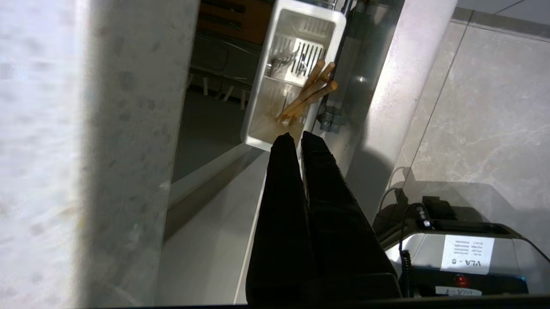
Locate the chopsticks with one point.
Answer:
(307,94)

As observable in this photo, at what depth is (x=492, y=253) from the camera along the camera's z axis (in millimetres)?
619

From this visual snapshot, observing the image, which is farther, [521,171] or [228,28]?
[521,171]

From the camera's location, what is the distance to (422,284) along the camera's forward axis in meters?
0.687

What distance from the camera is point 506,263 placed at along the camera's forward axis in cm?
62.4

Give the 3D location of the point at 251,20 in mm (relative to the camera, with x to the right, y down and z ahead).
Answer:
(-26, -151, 303)

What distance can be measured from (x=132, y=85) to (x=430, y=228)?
754 mm

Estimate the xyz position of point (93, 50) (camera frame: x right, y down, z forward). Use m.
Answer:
(-0.043, -0.026, 0.065)

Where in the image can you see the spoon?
(281,62)

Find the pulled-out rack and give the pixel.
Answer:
(297, 77)

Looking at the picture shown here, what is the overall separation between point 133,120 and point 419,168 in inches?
36.13

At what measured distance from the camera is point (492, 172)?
82.1 cm

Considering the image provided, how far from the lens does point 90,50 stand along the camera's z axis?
0.214 ft

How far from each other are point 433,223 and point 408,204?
203mm

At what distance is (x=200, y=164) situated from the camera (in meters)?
0.238

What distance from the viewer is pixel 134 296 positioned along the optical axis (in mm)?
103

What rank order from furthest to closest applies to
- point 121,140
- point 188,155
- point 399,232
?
point 399,232, point 188,155, point 121,140

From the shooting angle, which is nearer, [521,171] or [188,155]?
[188,155]

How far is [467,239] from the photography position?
62.6 centimetres

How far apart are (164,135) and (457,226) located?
2.551 feet
